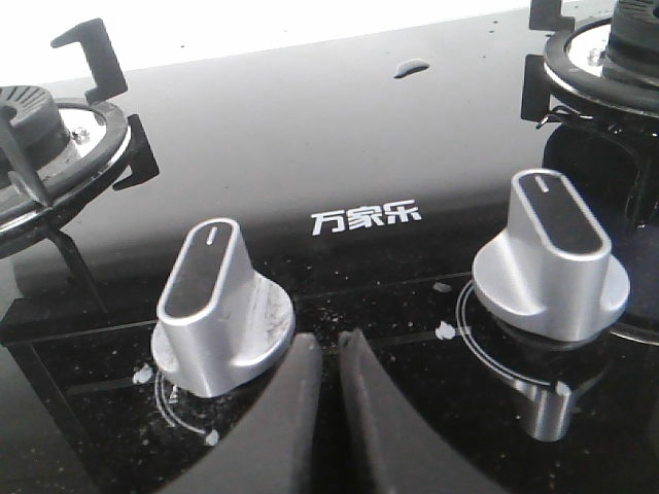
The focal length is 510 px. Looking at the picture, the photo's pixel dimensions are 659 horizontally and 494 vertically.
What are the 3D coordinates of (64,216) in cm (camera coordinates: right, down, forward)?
(-13.4, -0.5, 25.9)

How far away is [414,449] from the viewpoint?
0.071m

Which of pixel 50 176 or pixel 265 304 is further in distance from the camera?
pixel 50 176

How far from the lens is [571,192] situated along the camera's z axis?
0.150 meters

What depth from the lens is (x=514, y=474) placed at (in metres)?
0.125

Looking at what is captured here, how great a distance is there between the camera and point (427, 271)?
188mm

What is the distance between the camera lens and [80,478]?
14.1cm

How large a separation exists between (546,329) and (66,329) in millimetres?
166

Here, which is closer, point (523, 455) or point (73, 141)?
point (523, 455)

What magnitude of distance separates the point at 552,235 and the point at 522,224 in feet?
0.046

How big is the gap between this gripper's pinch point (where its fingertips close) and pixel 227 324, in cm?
3.2

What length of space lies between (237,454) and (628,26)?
1.034 feet

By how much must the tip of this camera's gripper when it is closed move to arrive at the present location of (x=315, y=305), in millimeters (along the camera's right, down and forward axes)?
(-5, -5, 66)

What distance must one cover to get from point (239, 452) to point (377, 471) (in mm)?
19

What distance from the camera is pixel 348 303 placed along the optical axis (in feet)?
0.593

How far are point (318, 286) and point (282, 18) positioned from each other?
40.8 cm

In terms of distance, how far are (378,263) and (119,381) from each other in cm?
9.9

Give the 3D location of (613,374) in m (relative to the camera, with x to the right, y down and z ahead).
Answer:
(0.079, 0.041, 0.143)

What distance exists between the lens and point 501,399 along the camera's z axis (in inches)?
5.57

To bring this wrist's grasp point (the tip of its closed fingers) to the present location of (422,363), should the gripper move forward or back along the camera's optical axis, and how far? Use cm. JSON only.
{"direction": "forward", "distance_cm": 3.9}

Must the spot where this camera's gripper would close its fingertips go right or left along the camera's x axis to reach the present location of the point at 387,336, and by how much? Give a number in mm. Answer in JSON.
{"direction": "right", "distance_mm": 19}

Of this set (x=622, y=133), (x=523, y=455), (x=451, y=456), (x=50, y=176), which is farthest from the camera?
(x=50, y=176)

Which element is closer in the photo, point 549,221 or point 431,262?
point 549,221

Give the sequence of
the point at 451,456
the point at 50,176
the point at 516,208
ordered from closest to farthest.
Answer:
1. the point at 451,456
2. the point at 516,208
3. the point at 50,176

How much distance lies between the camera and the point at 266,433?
0.074 metres

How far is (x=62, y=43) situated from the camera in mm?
329

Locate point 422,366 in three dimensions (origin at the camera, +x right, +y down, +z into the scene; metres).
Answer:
(0.028, 0.042, 0.154)
